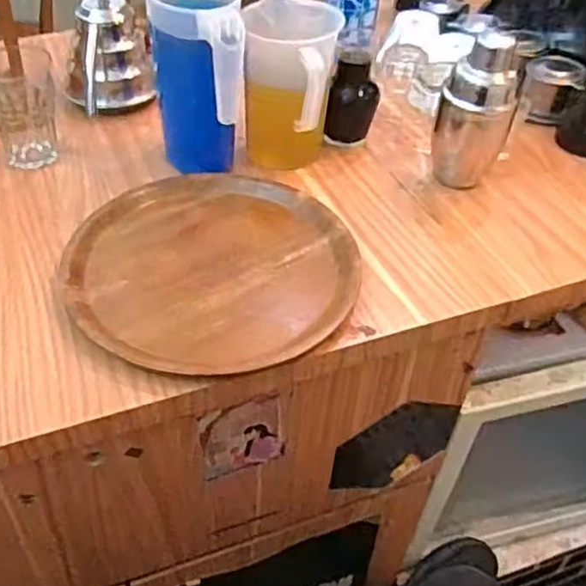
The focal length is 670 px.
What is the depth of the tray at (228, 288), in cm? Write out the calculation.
Edges: (58, 274), (361, 274)
Actual size ≈ 31.2 cm
Size in the image = 361 − 58 = 303 px
Depth = focal length × actual size ÷ size in the image = 670 × 31.2 ÷ 303 = 69.0 cm
